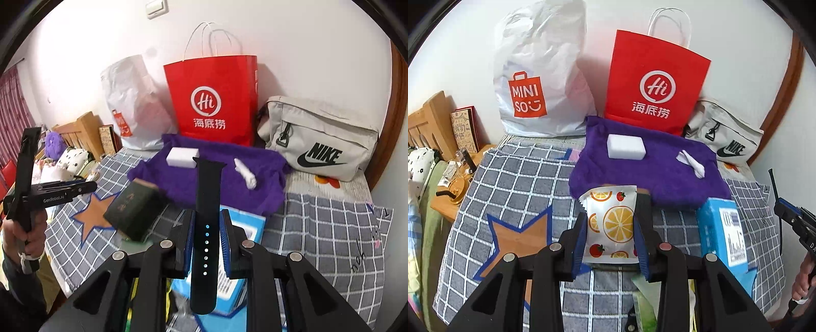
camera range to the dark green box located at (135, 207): 27.4 centimeters
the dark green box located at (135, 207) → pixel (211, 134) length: 28.6 centimeters
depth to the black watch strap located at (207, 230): 10.7 centimeters
